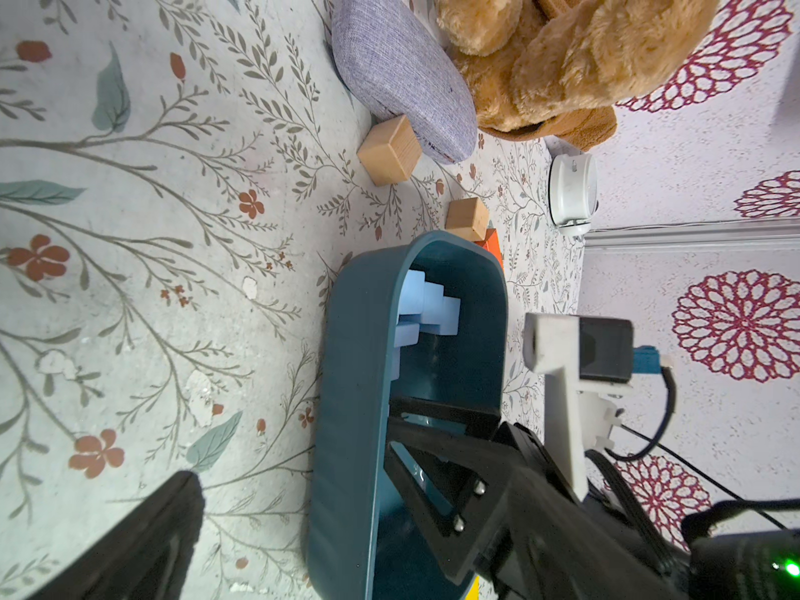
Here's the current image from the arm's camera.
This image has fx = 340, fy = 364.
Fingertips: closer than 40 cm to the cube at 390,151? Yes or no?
yes
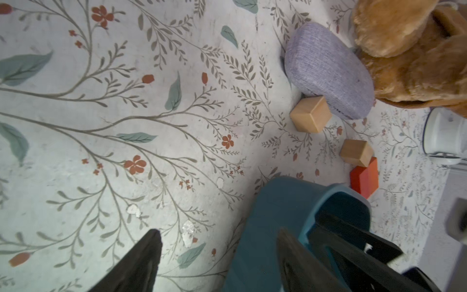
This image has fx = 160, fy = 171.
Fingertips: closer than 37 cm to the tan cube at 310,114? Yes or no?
yes
